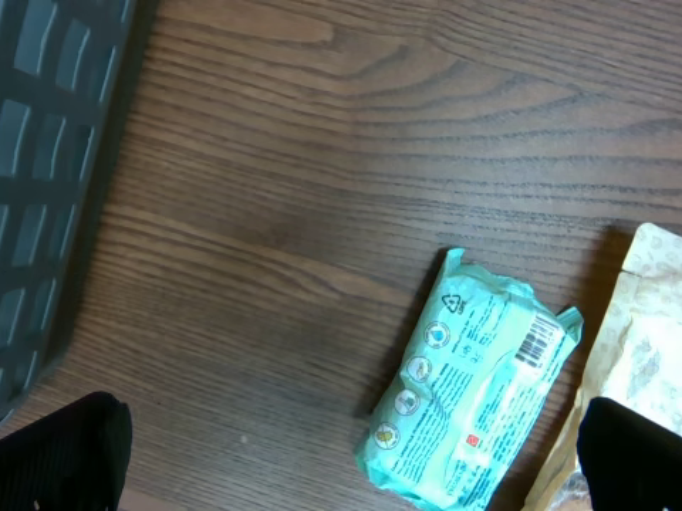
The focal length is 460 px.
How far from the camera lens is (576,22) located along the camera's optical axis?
232 millimetres

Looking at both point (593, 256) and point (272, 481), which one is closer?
point (593, 256)

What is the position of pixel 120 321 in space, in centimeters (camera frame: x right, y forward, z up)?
(-12.6, 26.5, -3.8)

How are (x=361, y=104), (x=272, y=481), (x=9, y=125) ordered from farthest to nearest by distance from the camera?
(x=272, y=481) > (x=361, y=104) > (x=9, y=125)

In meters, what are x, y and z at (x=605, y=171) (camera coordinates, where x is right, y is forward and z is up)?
(0.138, 0.236, 0.044)

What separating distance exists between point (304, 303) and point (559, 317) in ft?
0.448

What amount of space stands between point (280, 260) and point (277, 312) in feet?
0.096

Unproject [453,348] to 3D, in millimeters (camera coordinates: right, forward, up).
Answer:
(55, 224, -45)

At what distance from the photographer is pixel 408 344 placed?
230 mm

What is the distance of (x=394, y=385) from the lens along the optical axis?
0.748ft

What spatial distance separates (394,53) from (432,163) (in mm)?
61

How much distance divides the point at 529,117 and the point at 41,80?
21.7 centimetres

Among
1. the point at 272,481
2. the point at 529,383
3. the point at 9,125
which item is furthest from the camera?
the point at 272,481

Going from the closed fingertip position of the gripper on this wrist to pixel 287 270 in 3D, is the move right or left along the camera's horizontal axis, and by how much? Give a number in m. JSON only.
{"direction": "left", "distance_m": 0.030}

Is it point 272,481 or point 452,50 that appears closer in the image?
point 452,50

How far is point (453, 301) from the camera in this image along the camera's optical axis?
224 mm

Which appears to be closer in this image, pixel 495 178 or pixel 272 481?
pixel 495 178

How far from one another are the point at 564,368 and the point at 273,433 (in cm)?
16.5

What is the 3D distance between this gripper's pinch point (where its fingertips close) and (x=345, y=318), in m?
0.158

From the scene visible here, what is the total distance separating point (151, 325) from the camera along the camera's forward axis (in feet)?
0.864

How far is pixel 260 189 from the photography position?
252 millimetres

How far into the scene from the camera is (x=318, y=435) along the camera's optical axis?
26.0cm

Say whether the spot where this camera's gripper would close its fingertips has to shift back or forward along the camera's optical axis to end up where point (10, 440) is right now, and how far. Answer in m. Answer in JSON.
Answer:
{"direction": "back", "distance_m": 0.024}

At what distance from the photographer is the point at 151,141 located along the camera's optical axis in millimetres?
255

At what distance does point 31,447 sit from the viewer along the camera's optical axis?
2.80 inches

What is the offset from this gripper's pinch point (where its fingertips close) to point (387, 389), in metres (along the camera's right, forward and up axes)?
(0.025, 0.159, -0.040)

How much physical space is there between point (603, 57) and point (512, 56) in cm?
4.6
